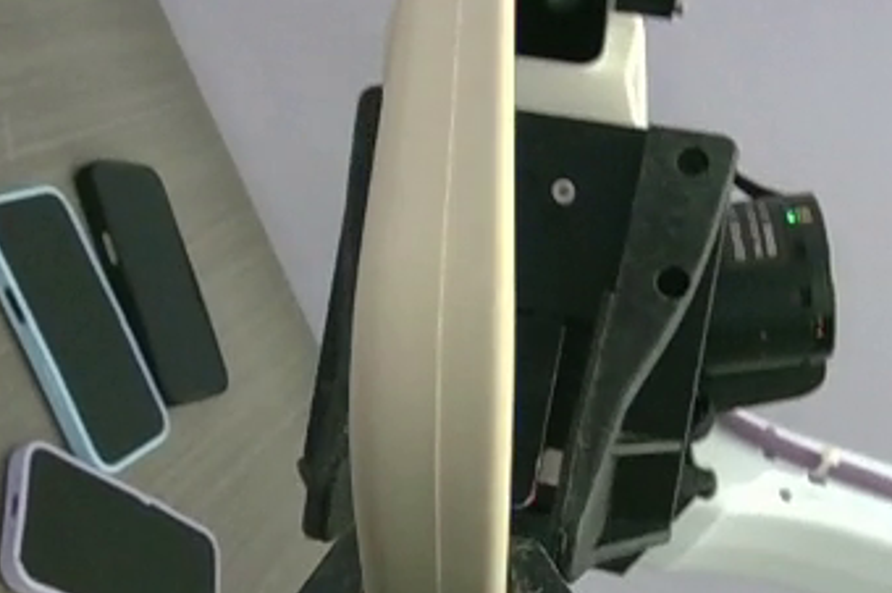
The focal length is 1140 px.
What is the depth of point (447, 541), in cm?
9.2
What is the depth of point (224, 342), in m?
0.75
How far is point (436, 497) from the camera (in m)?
0.09
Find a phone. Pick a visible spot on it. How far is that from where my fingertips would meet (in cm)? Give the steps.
Where the fingertips would meet: pixel (429, 533), depth: about 14.9 cm
Phone: pixel (24, 232), depth: about 58.6 cm
Ahead = object depth - fingertip depth = 58.6 - 14.9 = 43.7 cm
Right of the fingertips: about -21.9 cm
Down from the fingertips: about -10.2 cm
Total distance = sqrt(ahead^2 + right^2 + down^2) = sqrt(43.7^2 + (-21.9)^2 + (-10.2)^2) = 49.9 cm
